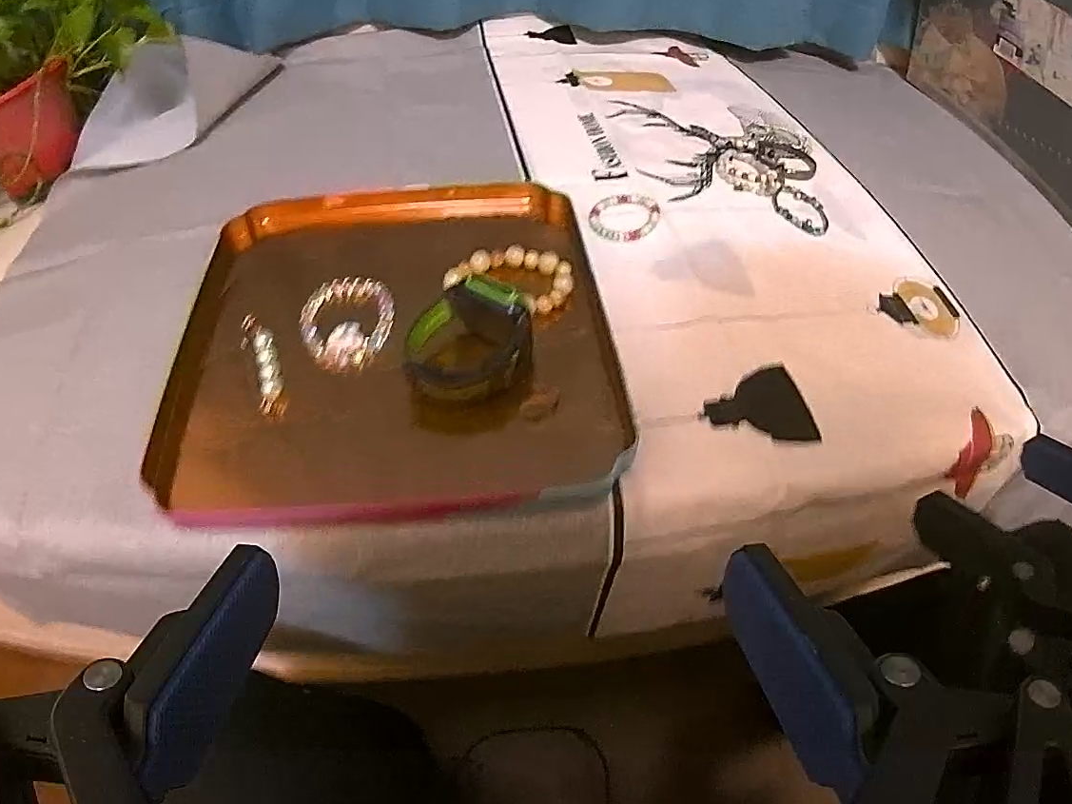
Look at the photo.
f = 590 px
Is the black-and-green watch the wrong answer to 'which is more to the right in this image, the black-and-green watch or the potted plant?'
No
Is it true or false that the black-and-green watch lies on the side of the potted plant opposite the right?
False
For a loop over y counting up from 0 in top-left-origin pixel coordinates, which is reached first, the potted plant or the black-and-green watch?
The potted plant
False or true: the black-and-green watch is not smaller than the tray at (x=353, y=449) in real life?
False
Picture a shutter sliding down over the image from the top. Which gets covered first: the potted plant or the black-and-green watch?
The potted plant
